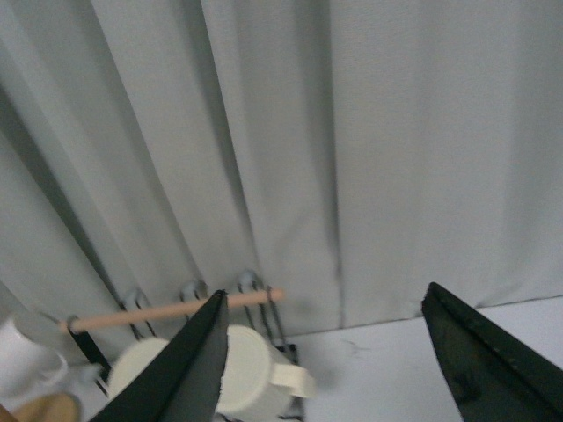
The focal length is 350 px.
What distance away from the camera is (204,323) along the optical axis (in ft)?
0.27

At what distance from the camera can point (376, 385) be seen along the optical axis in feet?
1.41

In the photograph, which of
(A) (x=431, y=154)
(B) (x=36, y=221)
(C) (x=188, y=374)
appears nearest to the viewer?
(C) (x=188, y=374)

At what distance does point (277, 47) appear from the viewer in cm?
27.1

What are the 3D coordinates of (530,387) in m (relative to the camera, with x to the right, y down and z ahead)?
(0.044, 0.031, 0.062)

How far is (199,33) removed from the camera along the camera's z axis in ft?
0.92

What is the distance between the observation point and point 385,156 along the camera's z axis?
32.4cm

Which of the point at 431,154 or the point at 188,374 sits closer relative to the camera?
the point at 188,374

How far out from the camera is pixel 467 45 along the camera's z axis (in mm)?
279

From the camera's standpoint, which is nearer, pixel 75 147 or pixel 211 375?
pixel 211 375

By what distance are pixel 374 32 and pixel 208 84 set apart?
139 millimetres

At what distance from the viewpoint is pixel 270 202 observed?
13.64 inches

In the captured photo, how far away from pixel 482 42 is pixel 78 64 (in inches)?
13.03

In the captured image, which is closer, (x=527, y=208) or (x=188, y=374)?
(x=188, y=374)

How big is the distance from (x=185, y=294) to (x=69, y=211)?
0.517ft

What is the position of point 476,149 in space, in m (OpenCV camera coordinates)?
(0.186, -0.063, 0.333)

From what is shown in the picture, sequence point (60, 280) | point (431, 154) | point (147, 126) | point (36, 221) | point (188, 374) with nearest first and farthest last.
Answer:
point (188, 374) < point (147, 126) < point (431, 154) < point (36, 221) < point (60, 280)

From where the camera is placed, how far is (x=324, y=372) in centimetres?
45.9

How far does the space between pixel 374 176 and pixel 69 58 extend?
283 millimetres

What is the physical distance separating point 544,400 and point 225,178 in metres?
0.30

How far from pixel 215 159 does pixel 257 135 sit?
4.6 cm

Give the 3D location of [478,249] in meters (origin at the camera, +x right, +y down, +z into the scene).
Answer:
(0.234, 0.040, 0.413)

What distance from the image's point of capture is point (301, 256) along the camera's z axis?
0.40 meters
